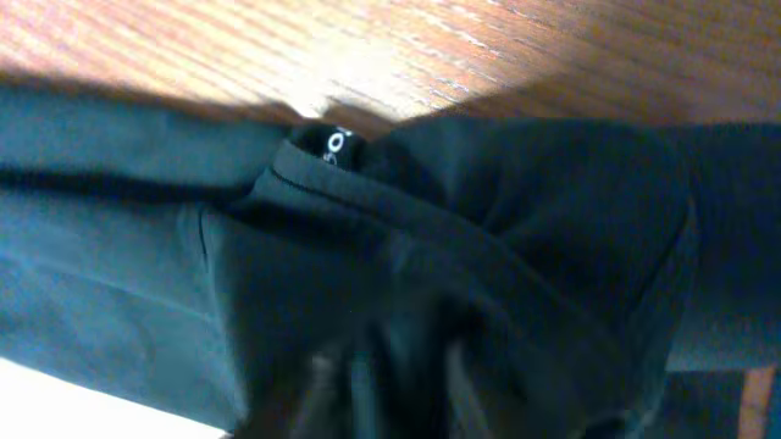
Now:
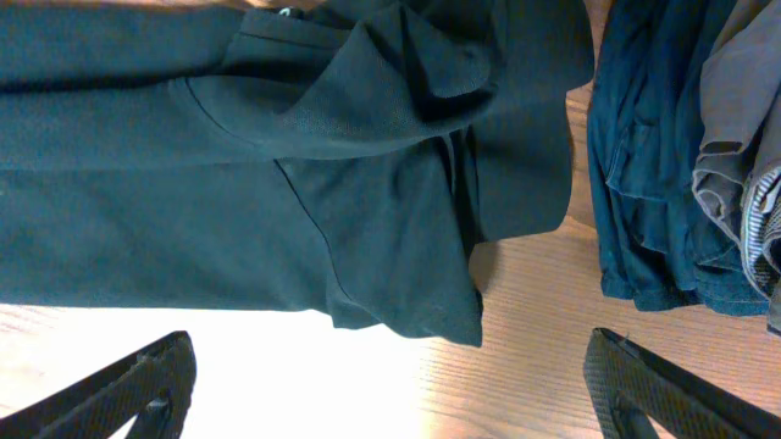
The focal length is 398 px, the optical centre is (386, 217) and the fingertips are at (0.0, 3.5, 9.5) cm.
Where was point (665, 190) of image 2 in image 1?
out of view
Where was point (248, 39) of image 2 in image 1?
[279, 183]
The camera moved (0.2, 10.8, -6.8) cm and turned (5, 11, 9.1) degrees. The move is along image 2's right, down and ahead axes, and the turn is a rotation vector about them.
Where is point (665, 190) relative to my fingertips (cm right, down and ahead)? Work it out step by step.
Match in image 1: out of view, so can't triangulate
Depth ~ 22.4 cm
Right of the camera ~ 15.9 cm
Down from the camera ~ -1.5 cm
Offset = (right, down, depth) - fingertips = (15.9, -1.5, 22.4) - (0.0, 3.5, 9.5) = (15.9, -5.0, 12.9) cm
Between the fingers? no
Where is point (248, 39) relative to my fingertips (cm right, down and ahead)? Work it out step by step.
Match in image 1: (279, 183)
Lens distortion: small
With the camera's turn undone = (279, 183) rotated by (-5, -11, -9.1) degrees = (190, 242)
Parallax in y = 242 - 39 = 203 px
Pixels from centre = 242 - 217 = 25 px
Depth = (focal length * move down - pixels from centre * move ahead) / parallax = (398 * 10.8 - 25 * (-6.8)) / 203 = (4298.4 - (-170)) / 203 = 4468.4 / 203 = 22.0 cm
Right of the camera = (x - centre x) * depth / focal length = (248 - 386) * 22.0 / 398 = -7.6 cm
Down from the camera = (y - centre y) * depth / focal length = (39 - 217) * 22.0 / 398 = -9.8 cm
Offset = (right, down, depth) - fingertips = (-7.6, -9.8, 22.0) - (0.0, 3.5, 9.5) = (-7.6, -13.3, 12.5) cm
Between the fingers? no
